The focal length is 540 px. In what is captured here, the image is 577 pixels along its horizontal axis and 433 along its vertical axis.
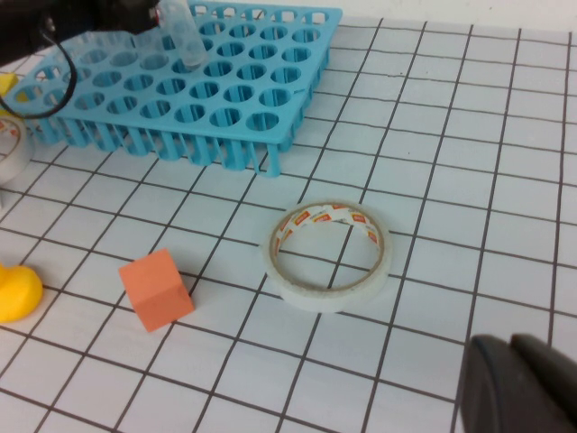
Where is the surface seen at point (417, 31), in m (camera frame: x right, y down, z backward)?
(0.149, -0.210, -0.599)

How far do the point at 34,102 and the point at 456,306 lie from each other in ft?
1.329

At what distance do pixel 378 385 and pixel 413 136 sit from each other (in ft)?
0.787

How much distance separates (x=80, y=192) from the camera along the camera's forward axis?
18.99 inches

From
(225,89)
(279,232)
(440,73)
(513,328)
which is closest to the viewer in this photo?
(513,328)

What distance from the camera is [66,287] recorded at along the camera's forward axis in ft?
1.364

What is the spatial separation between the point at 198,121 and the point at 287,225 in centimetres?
12.3

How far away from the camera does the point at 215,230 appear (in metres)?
0.439

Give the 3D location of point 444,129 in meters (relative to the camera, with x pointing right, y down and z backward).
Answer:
(0.147, -0.085, -0.494)

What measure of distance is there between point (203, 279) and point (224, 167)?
119 mm

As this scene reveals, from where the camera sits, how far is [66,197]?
0.480m

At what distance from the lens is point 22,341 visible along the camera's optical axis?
38.8 centimetres

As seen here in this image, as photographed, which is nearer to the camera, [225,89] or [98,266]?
[98,266]

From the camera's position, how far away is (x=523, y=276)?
387mm

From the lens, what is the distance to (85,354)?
1.237 ft

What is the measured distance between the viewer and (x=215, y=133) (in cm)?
44.8

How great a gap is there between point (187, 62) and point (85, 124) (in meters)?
0.109

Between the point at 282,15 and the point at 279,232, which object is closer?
the point at 279,232

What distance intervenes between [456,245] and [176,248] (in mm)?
215

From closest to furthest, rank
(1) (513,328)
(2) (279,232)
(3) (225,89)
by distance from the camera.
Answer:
(1) (513,328)
(2) (279,232)
(3) (225,89)

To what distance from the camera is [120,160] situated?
50.6 cm

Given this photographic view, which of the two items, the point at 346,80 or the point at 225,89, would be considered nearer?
the point at 225,89

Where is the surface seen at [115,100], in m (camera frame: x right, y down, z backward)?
(-0.149, -0.111, -0.495)
